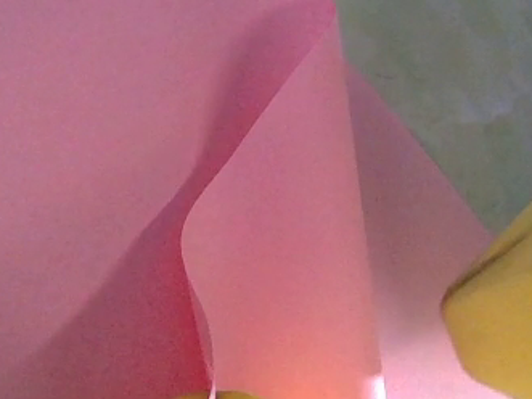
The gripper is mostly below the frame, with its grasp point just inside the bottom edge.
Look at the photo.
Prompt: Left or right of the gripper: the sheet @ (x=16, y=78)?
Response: left

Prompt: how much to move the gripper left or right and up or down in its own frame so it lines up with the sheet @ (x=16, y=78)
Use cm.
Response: left by 3.1, up by 4.0

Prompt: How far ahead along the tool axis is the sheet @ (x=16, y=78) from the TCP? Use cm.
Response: 2.5

